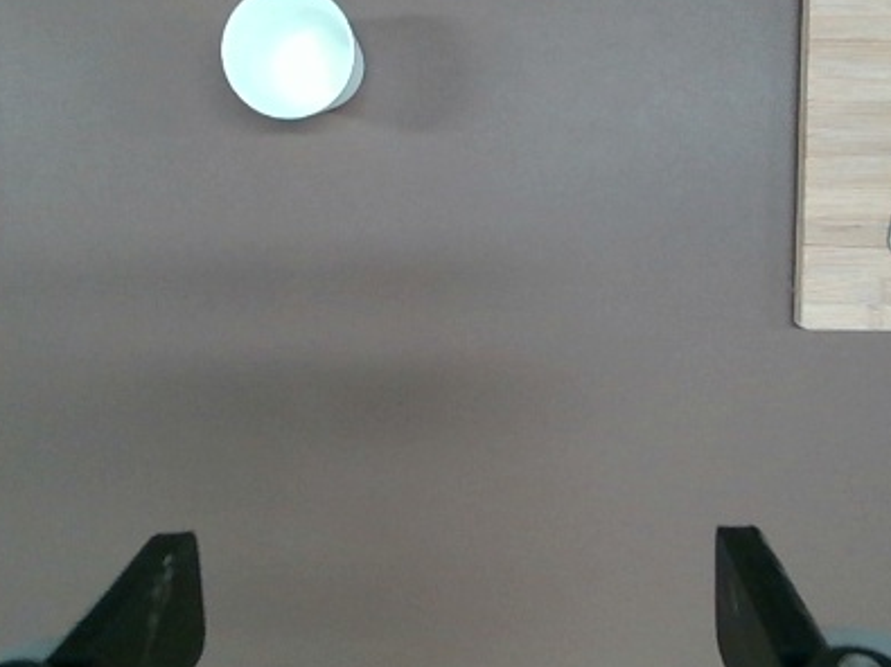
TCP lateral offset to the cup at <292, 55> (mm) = left by 126
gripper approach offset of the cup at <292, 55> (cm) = 40.6
